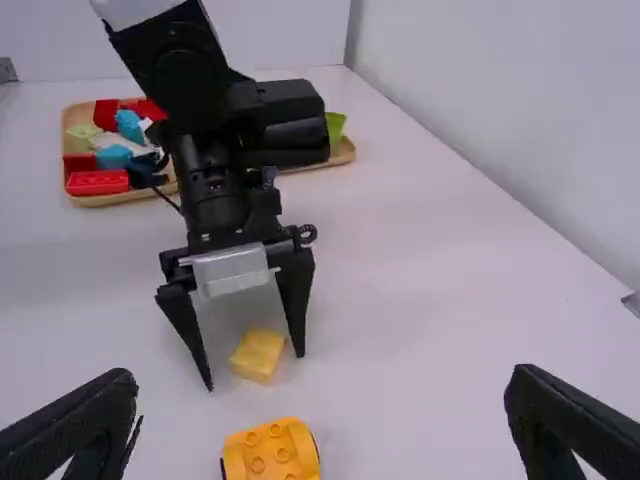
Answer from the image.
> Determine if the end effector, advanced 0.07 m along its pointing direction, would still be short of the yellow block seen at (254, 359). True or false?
True.
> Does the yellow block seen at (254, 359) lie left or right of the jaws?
Left.
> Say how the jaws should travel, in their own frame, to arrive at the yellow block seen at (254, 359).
Left: 0.052 m; down: 0.137 m; forward: 0.160 m.
